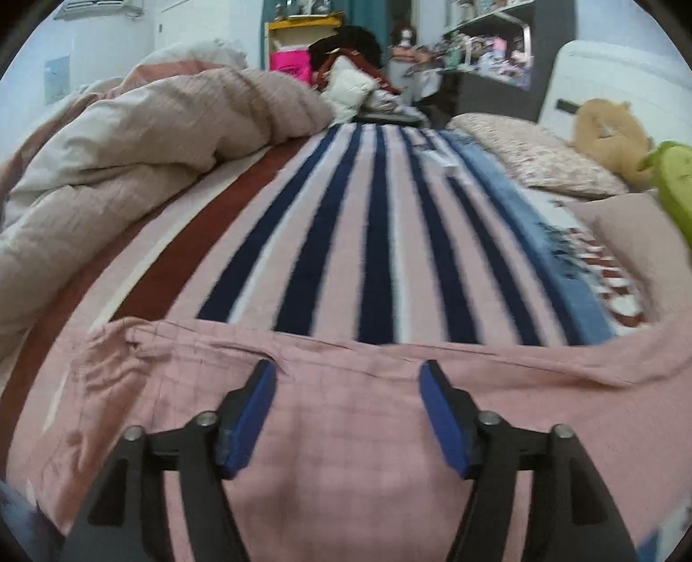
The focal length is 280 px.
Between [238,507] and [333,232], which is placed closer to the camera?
[238,507]

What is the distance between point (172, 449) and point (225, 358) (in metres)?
0.097

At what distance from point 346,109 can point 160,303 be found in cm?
153.0

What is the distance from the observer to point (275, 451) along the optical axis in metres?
0.118

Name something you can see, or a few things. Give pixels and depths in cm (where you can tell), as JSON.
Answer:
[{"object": "bunched beige duvet", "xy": [141, 140], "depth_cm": 29.0}, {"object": "striped bed cover", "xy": [350, 225], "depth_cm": 33.3}, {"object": "tan plush", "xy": [605, 131]}, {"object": "green plush", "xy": [685, 198]}]

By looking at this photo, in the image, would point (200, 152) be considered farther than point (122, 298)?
Yes

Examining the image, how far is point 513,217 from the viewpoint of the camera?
368 millimetres

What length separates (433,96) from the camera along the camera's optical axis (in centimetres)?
120.4

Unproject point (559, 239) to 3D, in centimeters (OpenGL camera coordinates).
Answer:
(33.0, 6.8, -32.6)

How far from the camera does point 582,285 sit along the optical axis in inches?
9.94

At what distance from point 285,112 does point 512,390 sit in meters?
0.643

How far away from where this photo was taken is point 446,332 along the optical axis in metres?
0.212

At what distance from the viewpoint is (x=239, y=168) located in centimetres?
49.7

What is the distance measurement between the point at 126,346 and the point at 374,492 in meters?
0.182

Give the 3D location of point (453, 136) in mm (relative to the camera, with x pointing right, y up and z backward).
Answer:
(363, 497, -789)

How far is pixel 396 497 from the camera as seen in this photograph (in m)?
0.100

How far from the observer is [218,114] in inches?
15.10

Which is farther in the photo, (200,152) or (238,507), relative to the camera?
(200,152)
